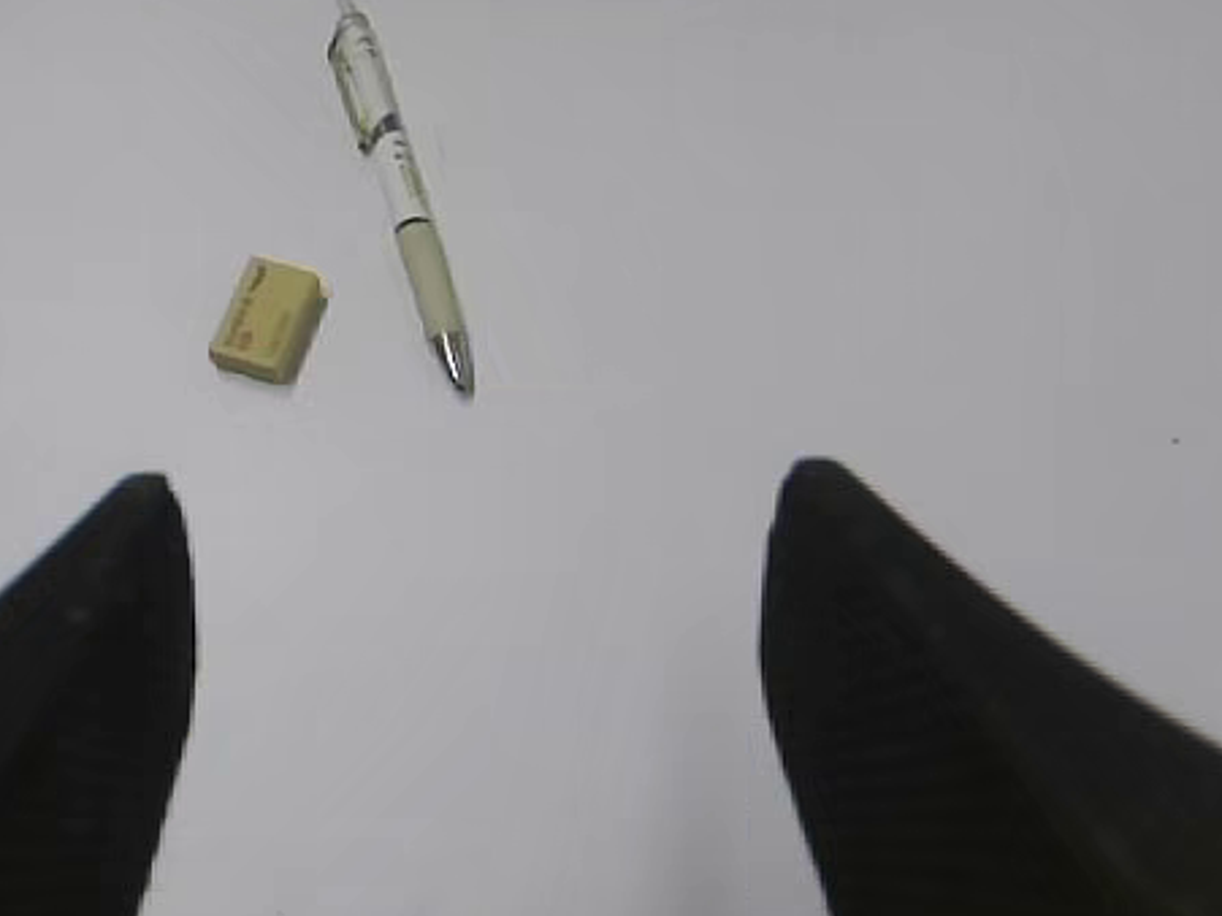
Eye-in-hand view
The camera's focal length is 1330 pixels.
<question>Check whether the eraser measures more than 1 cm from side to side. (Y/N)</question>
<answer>Y</answer>
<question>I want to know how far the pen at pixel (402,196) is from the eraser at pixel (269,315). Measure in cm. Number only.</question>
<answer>6</answer>
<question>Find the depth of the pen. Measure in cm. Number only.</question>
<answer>39</answer>
